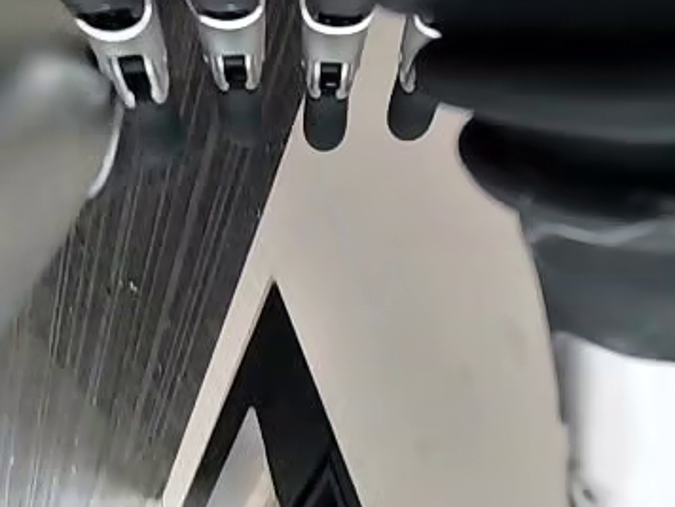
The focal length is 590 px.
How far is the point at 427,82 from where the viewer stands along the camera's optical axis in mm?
73

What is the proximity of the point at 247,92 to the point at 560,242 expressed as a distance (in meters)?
0.105

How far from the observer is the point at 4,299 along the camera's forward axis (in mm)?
117

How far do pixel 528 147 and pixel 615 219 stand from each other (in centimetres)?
1.2

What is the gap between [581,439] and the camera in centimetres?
7.3

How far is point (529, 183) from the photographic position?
2.46 inches

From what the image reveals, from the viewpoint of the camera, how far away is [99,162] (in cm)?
13.9

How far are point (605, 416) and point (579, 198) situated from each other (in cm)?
2.7

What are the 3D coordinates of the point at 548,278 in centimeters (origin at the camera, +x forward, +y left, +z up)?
(6.7, -2.4, -0.3)

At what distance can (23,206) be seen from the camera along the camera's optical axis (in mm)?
119

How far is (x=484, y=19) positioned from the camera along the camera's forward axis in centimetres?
6.2

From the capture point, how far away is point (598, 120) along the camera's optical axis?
5.3 cm

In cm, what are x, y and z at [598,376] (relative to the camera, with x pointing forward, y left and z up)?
(6.6, -2.9, -1.4)

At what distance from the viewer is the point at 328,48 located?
13.3cm

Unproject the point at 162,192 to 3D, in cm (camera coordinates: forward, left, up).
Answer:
(77.2, 22.9, 7.9)
